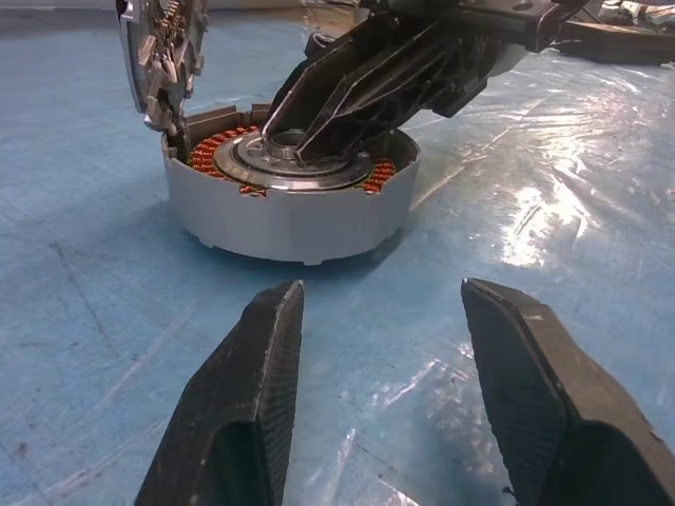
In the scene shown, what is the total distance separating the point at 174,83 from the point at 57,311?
78mm

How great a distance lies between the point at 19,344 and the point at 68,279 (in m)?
0.027

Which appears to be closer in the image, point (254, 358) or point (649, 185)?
point (254, 358)

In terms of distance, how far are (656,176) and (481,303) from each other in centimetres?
23.4

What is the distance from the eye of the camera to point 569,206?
8.09 inches

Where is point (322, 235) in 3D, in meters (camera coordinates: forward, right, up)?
(0.127, -0.004, 0.006)

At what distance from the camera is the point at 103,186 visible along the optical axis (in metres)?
0.185

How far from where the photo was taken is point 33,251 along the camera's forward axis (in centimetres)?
14.4

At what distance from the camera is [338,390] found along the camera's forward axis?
0.106m

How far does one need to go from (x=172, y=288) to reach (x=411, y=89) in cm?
10.6

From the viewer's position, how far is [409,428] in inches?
3.89

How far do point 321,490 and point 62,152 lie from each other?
8.38 inches

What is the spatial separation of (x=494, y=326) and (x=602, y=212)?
15.9 centimetres

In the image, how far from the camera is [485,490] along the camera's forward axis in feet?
0.288

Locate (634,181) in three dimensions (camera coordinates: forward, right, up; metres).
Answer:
(0.240, 0.176, 0.043)

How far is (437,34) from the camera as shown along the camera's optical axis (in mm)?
148

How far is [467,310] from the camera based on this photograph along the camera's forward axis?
0.340ft

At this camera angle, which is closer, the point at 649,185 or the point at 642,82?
the point at 649,185

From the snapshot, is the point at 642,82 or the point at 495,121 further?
the point at 642,82

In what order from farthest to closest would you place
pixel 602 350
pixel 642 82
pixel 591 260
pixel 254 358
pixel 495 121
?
pixel 642 82 > pixel 495 121 > pixel 591 260 > pixel 602 350 > pixel 254 358

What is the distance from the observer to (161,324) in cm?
12.0

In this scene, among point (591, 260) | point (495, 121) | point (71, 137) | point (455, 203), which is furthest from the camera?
point (495, 121)

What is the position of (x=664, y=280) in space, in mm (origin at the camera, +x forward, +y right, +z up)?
(159, 129, -10)
